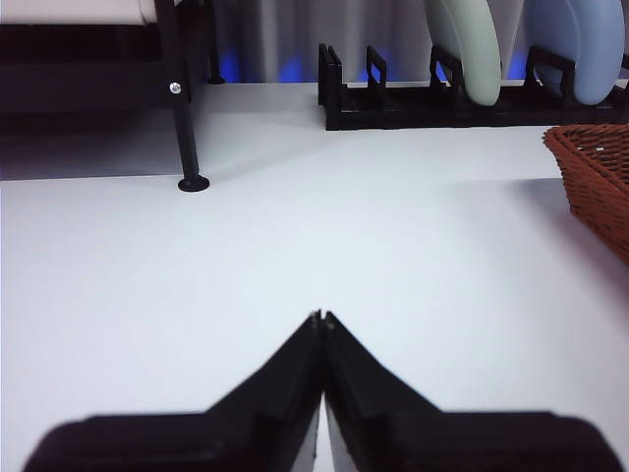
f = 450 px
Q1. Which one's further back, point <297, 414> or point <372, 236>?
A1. point <372, 236>

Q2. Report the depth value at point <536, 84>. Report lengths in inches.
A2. 26 inches

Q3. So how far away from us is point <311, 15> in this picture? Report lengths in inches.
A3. 27 inches

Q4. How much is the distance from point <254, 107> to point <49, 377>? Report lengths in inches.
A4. 18 inches

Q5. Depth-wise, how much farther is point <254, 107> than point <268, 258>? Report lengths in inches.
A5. 11 inches

